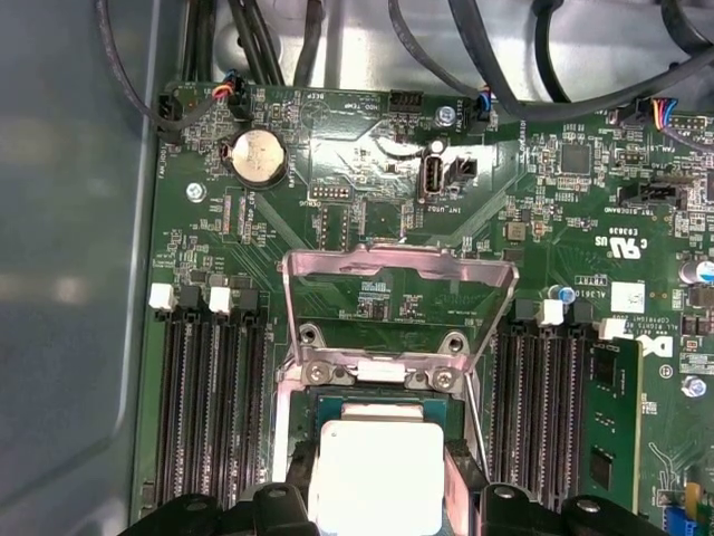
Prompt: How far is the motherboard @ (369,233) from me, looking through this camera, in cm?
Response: Approximately 17.0 centimetres.

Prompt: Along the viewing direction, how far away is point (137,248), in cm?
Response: I'd say 16.2 centimetres.

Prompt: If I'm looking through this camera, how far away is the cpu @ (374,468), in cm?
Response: Somewhere near 15.4 centimetres.

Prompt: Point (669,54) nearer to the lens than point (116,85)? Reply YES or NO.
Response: NO

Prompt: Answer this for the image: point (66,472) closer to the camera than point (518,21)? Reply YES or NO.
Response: YES

